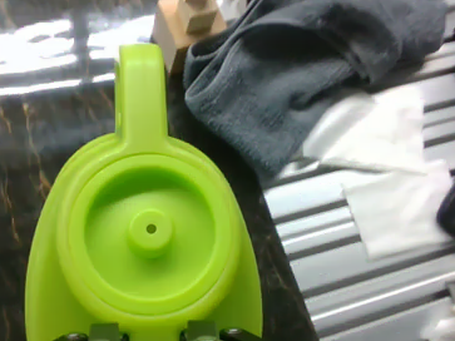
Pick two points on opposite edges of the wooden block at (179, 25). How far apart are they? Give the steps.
Actual span ≈ 5.8 cm
Opposite edges: (158, 3), (195, 42)
Apparent span = √((195 − 158)² + (42 − 3)²) = 54 px
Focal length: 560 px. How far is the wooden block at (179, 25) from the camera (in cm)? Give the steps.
Depth = focal length × actual span ÷ apparent span = 560 × 5.8 ÷ 54 = 60.1 cm
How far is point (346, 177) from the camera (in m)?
0.62
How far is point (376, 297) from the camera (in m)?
0.59
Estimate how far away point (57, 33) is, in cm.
63.0
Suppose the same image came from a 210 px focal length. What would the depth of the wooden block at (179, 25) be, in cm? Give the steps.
Depth = focal length × actual span ÷ apparent span = 210 × 5.8 ÷ 54 = 22.6 cm
